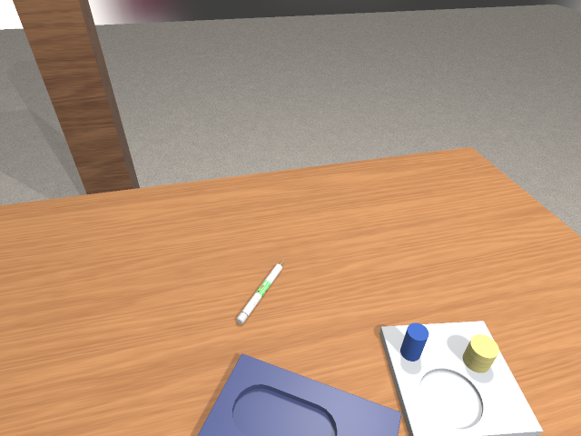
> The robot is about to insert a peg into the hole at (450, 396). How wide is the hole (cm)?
about 5.0 cm
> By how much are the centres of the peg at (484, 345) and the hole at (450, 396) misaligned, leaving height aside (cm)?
about 4.6 cm
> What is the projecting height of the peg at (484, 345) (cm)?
about 2.3 cm
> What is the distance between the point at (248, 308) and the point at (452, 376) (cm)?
about 19.2 cm
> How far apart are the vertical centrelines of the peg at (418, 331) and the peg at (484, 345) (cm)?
about 5.6 cm
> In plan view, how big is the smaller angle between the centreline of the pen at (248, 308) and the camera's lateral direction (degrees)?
about 63 degrees
